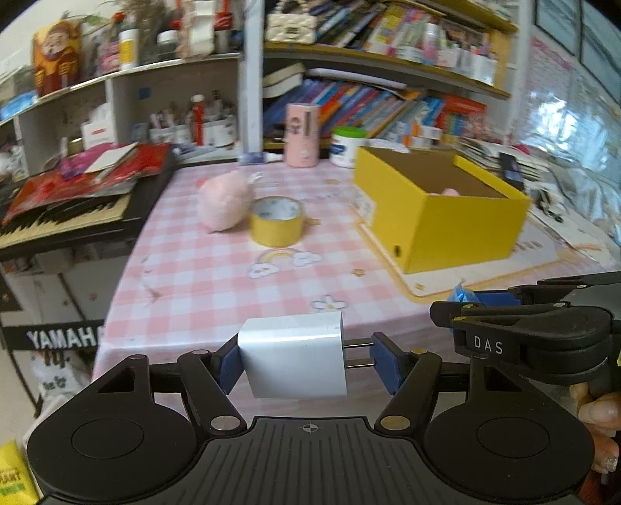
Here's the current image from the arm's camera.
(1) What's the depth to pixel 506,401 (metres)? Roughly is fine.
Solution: 0.06 m
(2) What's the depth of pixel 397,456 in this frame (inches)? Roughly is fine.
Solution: 2 in
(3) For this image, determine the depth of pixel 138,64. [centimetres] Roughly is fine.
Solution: 56 cm
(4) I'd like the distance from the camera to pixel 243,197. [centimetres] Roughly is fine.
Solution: 39 cm
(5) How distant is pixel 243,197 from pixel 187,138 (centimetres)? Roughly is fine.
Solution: 62 cm
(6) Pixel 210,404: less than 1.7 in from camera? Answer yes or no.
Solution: No
